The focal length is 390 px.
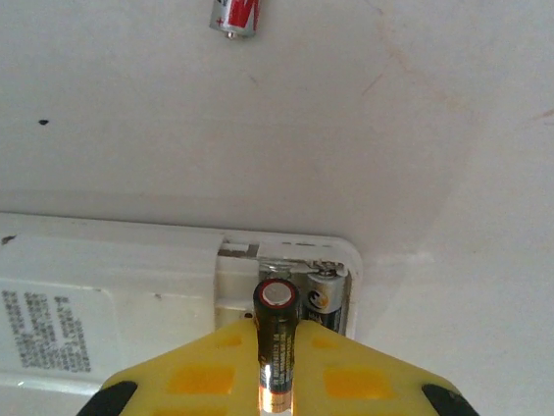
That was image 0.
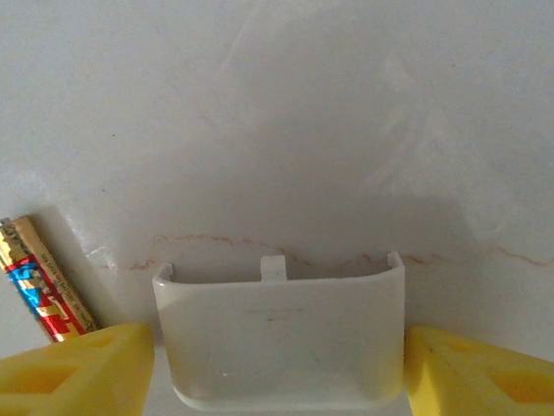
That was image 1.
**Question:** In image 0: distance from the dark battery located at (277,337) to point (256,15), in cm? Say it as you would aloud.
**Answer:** seven centimetres

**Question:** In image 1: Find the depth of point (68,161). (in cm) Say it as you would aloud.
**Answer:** eight centimetres

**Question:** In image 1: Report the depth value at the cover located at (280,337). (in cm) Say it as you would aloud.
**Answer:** eight centimetres

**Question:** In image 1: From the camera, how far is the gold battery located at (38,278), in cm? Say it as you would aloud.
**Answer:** nine centimetres

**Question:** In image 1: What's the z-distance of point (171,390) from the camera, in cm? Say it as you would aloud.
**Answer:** ten centimetres

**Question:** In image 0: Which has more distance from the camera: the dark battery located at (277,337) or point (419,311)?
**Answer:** point (419,311)

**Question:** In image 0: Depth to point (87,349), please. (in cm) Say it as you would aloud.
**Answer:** ten centimetres

